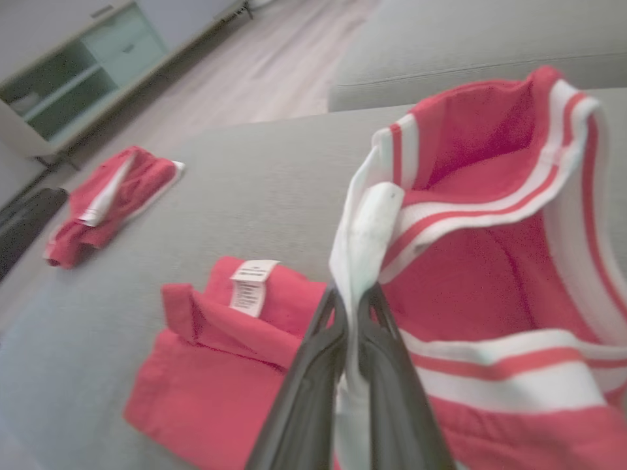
Input: Let me know the depth of the surface at [118, 34]. Answer in a sentence.
Output: The depth is 6.7 ft.
Input: Say the depth of the surface at [179, 109]. Answer in a sentence.
Output: Its depth is about 6.5 ft.
Input: I need to know which is nearer the camera, the surface at [206, 100] or the surface at [337, 299]. Answer in a sentence.
Output: It's the surface at [337, 299].
Input: quick q: the surface at [149, 38] farther from cam than the surface at [15, 294]? Answer yes or no.
Output: yes
Input: Is the surface at [316, 289] in excess of 1 ft from the lens? Answer yes or no.
Output: no
Input: The surface at [206, 100] and the surface at [118, 34]: distance? Tell me briefly.
Output: ~2.4 ft
